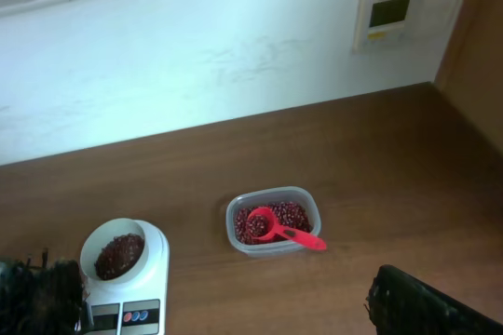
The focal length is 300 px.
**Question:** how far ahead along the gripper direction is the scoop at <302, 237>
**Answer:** about 32.6 centimeters

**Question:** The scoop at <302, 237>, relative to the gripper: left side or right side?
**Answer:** right

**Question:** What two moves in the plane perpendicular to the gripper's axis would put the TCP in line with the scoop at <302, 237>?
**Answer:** right by 11.4 centimeters / down by 23.6 centimeters

